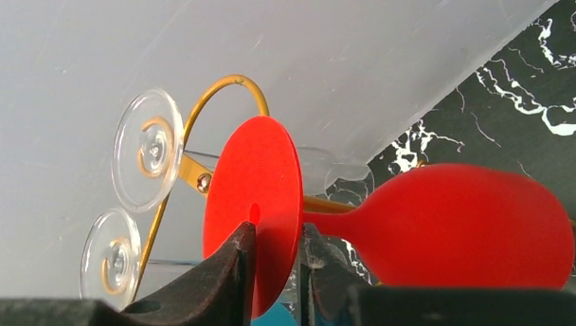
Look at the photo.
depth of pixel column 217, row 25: 0.332m
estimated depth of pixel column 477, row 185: 0.185m
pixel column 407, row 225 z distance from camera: 0.179m
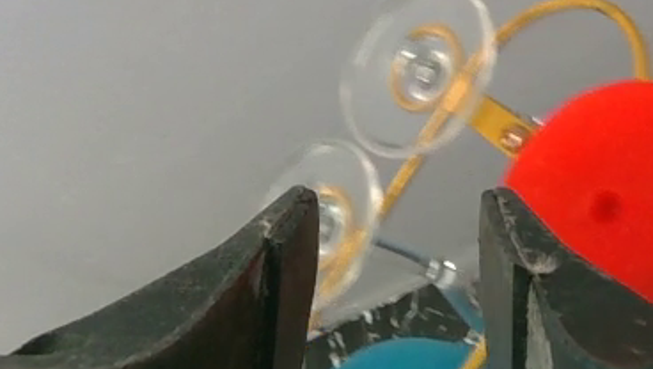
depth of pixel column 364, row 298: 0.753m
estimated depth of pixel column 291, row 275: 0.122m
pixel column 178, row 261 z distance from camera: 0.690m
